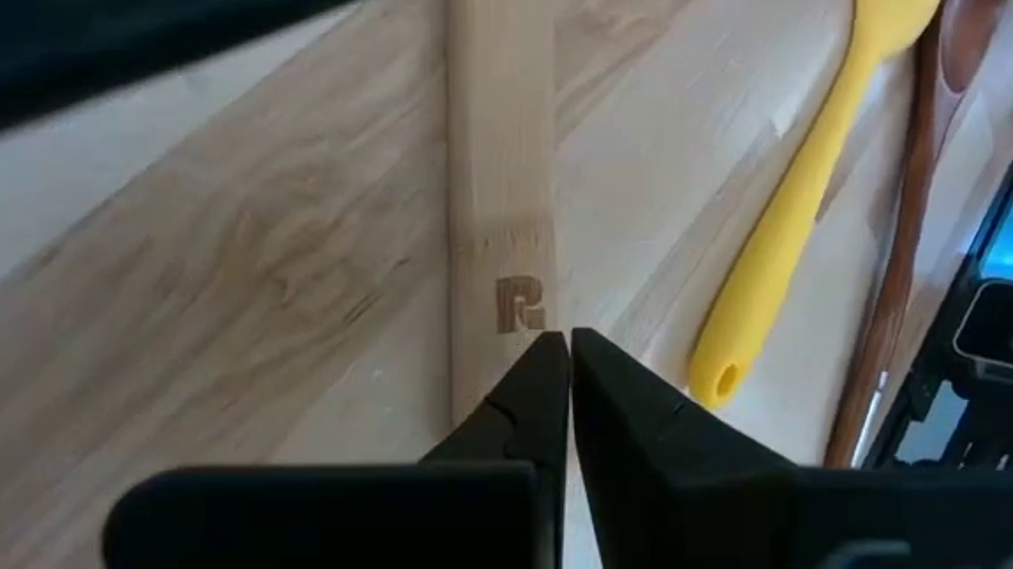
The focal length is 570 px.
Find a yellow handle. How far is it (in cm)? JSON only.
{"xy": [753, 295], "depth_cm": 15.8}
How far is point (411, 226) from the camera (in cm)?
11.1
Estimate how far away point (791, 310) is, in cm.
18.5
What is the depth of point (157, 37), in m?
0.09
